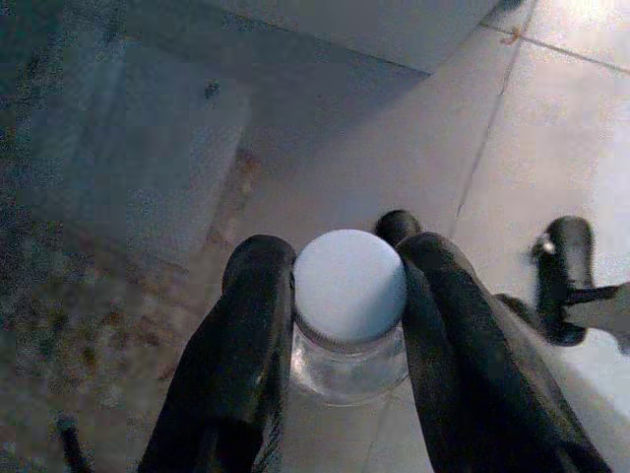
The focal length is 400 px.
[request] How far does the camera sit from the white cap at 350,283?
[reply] About 3.5 in.
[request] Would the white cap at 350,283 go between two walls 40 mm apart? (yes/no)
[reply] Yes.
